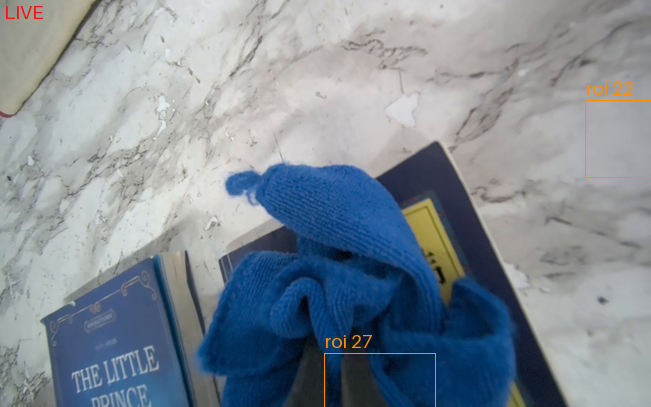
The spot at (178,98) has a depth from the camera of 158 mm.
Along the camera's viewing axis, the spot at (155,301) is 126 mm out.
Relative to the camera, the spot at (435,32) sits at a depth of 106 mm.
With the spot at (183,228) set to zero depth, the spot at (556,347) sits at -64 mm.
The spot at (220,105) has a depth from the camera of 145 mm.
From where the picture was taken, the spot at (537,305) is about 89 mm away.
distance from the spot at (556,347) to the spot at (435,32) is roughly 132 mm
